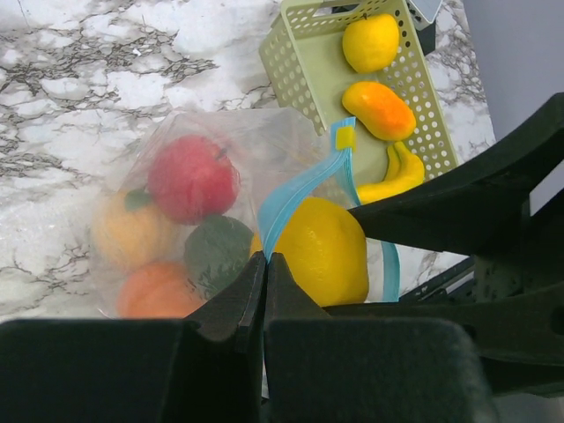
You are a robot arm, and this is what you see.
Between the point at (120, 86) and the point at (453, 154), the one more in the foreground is the point at (120, 86).
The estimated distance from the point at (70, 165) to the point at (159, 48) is 0.163m.
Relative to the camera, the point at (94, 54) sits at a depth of 0.355m.
